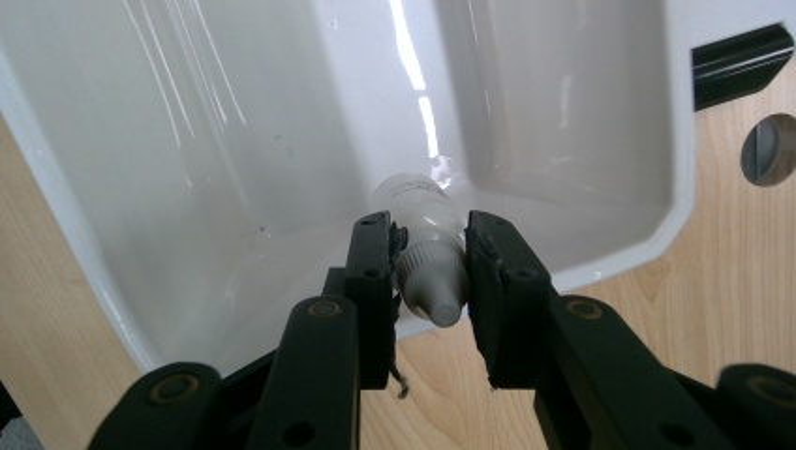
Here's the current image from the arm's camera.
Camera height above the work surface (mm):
240
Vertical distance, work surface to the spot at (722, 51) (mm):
21
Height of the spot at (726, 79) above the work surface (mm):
24
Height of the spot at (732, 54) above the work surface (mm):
23
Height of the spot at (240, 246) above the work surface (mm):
0
